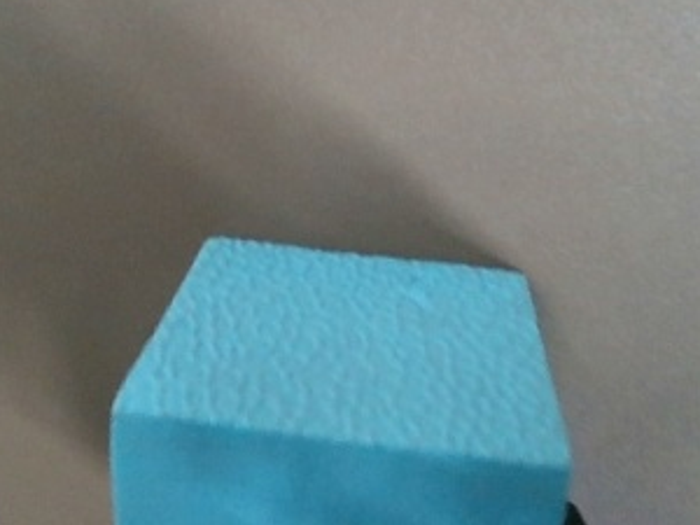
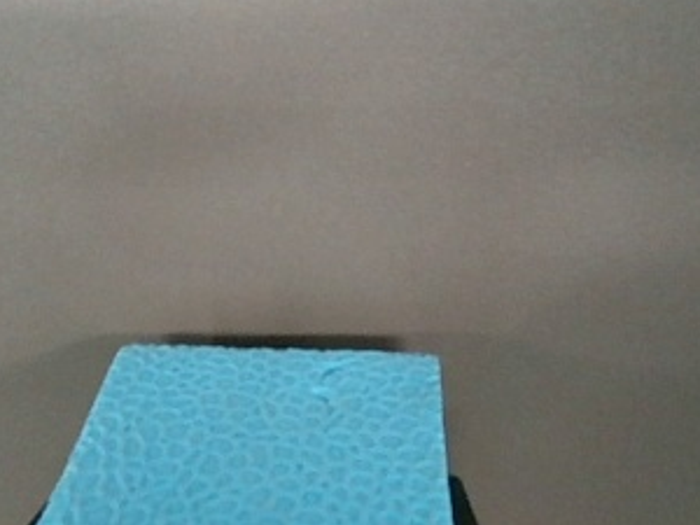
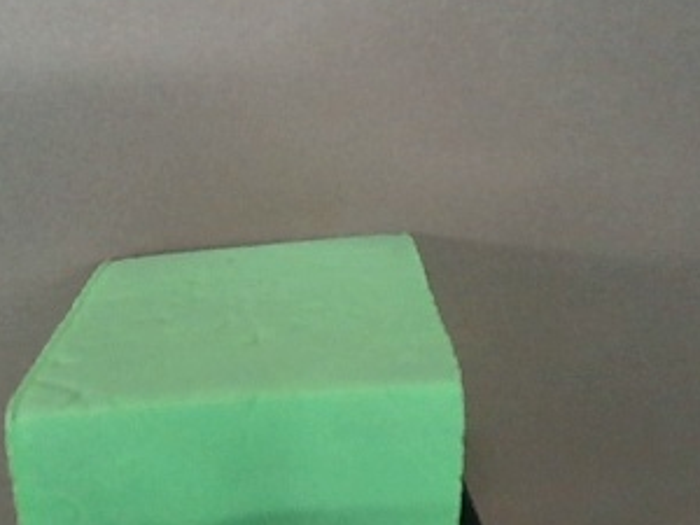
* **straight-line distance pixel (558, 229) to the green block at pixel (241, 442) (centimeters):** 8.0
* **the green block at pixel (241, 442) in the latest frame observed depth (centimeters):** 11.5
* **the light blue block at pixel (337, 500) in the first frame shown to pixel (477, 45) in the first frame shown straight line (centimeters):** 7.6
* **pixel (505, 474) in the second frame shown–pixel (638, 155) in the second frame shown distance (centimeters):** 7.1
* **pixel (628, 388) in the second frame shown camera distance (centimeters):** 18.2
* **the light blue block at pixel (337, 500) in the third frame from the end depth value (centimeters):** 11.7
